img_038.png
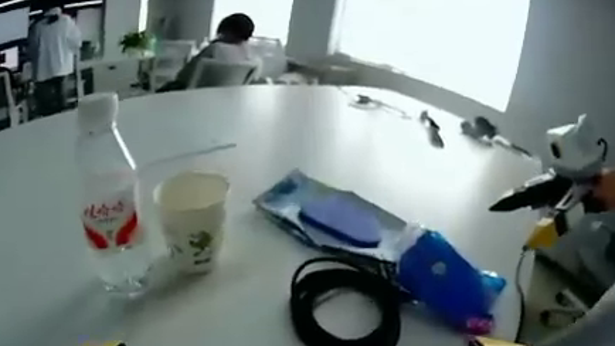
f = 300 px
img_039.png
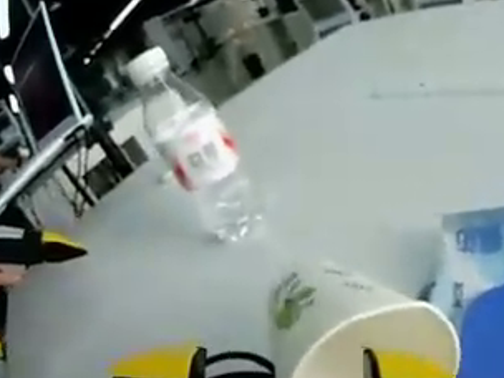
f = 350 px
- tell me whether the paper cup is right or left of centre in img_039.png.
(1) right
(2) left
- (1) right
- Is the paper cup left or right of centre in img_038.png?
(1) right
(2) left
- (2) left
